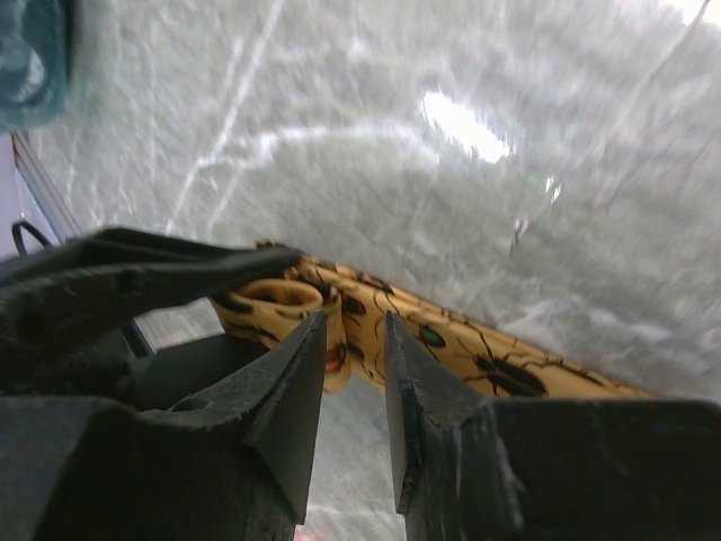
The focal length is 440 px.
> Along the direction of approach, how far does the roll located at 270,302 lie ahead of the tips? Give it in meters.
0.021 m
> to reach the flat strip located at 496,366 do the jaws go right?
yes
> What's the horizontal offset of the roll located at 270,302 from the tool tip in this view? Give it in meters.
left 0.034 m
